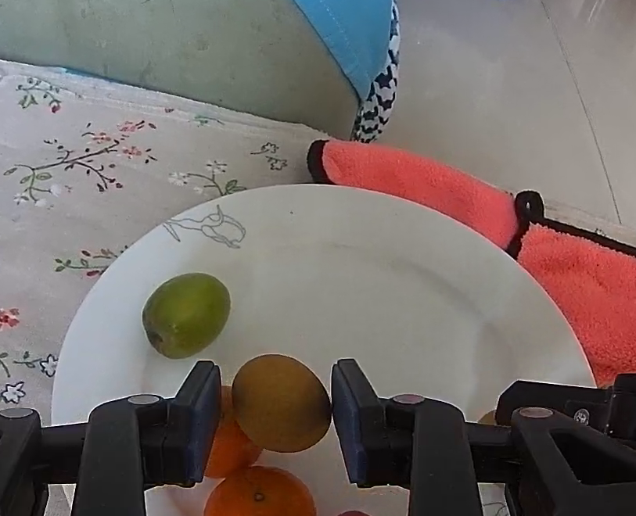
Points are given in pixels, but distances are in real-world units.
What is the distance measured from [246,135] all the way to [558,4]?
175.6 centimetres

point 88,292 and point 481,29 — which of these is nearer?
point 88,292

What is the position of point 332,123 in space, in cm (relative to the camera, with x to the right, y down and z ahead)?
(1.0, -8.2, 35.2)

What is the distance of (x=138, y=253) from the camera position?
0.761 feet

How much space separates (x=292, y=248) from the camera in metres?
0.26

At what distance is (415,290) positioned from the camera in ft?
0.83

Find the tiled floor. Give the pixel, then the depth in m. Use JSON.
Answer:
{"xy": [631, 102], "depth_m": 1.288}

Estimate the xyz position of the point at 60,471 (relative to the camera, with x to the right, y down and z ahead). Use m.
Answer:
(-0.044, 0.037, 0.089)

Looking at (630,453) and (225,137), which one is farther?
(225,137)

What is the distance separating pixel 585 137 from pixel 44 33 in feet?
3.49

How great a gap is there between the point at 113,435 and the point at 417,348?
16.4 centimetres

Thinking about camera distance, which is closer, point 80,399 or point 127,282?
point 80,399

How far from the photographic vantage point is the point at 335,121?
353 mm

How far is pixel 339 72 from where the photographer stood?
324mm

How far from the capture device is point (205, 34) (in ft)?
1.02

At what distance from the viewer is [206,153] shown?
30.9 centimetres

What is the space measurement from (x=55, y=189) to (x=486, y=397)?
0.22m

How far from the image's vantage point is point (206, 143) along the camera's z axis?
0.31 metres
